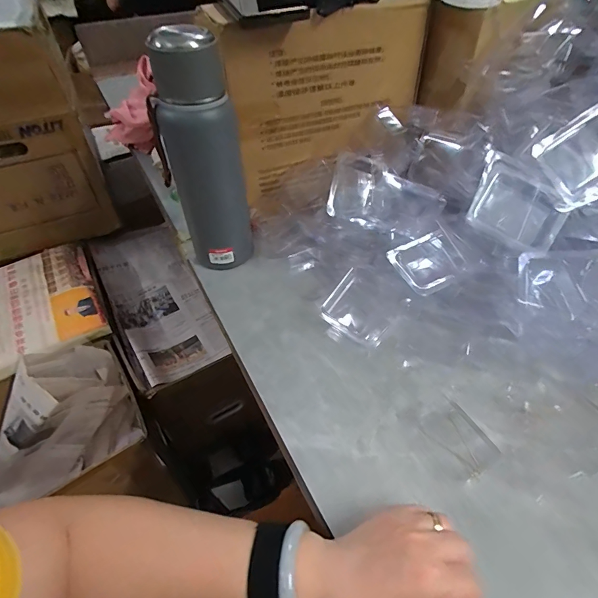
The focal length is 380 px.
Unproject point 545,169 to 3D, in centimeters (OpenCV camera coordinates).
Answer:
(29.0, -15.2, 43.6)

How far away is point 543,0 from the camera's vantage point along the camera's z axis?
487 mm

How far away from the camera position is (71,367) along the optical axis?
0.852 m

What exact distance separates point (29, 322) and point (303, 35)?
0.810m

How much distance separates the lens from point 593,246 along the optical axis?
424 mm

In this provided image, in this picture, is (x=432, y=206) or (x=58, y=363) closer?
(x=432, y=206)

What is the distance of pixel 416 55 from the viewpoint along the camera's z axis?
0.518 m

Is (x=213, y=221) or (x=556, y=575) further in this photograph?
(x=213, y=221)

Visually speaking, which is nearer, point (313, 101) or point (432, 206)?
point (432, 206)

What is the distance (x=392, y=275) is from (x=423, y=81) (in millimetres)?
296

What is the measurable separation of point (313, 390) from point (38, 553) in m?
0.252

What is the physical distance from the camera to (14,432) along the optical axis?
0.827 metres

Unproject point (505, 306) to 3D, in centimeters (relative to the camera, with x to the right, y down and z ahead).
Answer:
(24.9, 0.9, 45.0)

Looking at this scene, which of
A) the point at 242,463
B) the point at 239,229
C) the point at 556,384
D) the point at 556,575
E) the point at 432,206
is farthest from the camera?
the point at 242,463

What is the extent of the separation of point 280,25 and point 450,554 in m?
0.531

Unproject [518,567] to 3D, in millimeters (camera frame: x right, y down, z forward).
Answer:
(180, 219, 309)

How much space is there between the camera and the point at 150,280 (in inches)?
41.22

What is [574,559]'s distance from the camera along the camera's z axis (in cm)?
31.0

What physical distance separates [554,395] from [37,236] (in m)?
1.194

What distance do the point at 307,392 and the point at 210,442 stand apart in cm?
83.3

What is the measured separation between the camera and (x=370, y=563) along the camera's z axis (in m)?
0.262

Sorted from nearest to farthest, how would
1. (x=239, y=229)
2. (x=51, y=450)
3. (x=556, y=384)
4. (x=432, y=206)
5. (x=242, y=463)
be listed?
(x=556, y=384)
(x=432, y=206)
(x=239, y=229)
(x=51, y=450)
(x=242, y=463)

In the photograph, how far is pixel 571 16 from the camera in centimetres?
44.9
